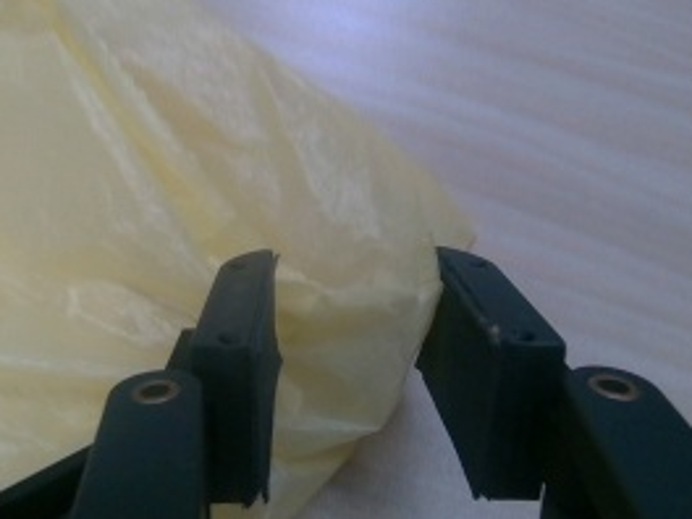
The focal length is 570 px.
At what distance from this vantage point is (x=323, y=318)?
0.09 m

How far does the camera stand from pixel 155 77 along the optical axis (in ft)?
0.43

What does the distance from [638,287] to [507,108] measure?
60 millimetres

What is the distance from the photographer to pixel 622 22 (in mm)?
195

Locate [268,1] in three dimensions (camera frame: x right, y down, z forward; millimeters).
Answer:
(-24, -79, 172)

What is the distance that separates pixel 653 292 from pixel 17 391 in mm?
144

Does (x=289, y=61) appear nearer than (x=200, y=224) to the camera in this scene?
No

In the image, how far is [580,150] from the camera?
0.17 m

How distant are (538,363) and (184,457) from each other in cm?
4.5

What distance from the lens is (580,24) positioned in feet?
0.63

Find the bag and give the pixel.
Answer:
[9,176]

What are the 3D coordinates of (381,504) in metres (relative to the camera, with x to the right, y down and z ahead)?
(0.007, 0.049, 0.115)

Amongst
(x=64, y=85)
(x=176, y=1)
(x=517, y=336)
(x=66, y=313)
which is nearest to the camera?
(x=517, y=336)

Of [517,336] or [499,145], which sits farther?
[499,145]

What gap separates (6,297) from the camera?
0.319 feet

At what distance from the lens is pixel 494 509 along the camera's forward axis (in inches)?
4.67

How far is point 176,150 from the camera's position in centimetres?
11.9
